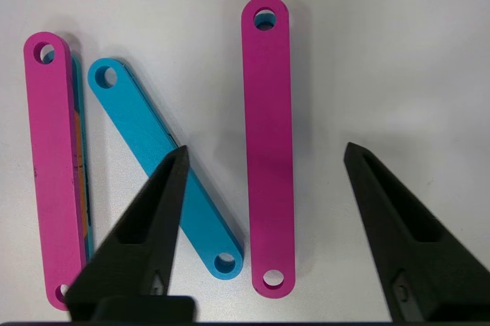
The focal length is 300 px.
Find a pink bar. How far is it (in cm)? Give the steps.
Position in the image: (265, 43)
Edges: (246, 149), (291, 148)
Size in the image = √((291 - 246)² + (149 - 148)²) = 45 px
True size ≈ 1.9 cm
Depth = focal length · true size / size in the image = 300 · 1.9 / 45 = 12.7 cm
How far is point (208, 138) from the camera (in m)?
0.139
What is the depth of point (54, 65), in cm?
12.8
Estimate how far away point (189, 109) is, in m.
0.138
